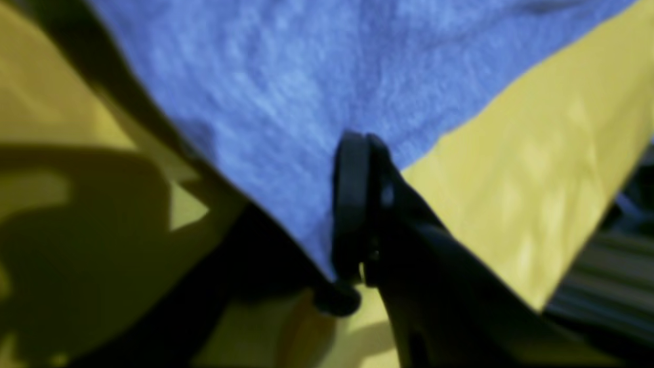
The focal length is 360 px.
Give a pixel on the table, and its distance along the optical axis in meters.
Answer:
(569, 143), 0.176 meters

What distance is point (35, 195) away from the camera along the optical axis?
7.8 cm

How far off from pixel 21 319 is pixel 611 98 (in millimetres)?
266

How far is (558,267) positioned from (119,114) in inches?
8.24

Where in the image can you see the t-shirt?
[305,44]

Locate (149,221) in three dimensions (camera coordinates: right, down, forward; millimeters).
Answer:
(-43, 9, 89)

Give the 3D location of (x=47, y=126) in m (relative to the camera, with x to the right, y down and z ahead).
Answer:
(-0.059, -0.012, 0.077)

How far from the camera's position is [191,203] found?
8.8cm

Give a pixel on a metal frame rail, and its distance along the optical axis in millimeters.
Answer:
(653, 287), 235 millimeters

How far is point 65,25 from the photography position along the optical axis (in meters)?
0.07

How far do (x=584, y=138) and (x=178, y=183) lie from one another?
19.8 centimetres

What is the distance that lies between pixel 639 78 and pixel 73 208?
0.29 m

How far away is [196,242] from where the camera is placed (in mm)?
91

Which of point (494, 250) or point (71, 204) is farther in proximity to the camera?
point (494, 250)

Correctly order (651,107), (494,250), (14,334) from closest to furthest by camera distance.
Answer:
(14,334), (494,250), (651,107)

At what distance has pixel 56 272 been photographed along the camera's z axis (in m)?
0.08

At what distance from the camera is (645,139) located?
0.727ft

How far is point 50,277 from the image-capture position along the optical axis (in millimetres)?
81

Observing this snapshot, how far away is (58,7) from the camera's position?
74 mm

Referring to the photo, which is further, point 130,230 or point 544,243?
point 544,243
